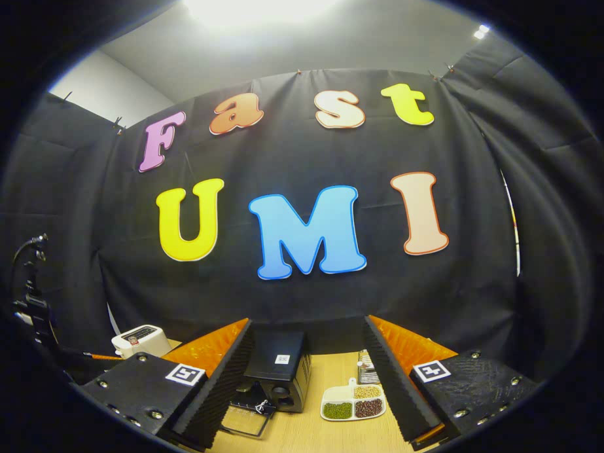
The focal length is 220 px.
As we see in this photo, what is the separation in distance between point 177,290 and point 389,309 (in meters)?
0.758

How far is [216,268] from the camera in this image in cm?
65.6

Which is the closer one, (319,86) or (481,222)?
(481,222)

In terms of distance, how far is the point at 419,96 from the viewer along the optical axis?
2.115 feet

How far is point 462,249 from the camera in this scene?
0.563 m

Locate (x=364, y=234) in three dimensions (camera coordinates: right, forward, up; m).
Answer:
(0.188, 0.614, -0.027)

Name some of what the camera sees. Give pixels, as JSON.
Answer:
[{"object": "tabletop", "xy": [303, 439]}]

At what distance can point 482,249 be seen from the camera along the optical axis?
537 millimetres

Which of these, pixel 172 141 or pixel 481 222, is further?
pixel 172 141

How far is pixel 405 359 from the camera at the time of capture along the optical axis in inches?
3.05

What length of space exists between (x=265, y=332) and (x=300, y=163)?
591mm

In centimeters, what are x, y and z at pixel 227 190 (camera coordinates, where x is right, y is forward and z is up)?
(-25.2, 67.0, 14.1)

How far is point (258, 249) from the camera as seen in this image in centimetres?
64.6

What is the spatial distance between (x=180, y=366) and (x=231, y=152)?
2.443 feet

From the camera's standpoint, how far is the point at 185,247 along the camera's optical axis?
661 mm

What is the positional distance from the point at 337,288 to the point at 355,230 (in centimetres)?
20.7

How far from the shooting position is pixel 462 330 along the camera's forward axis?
52.2cm
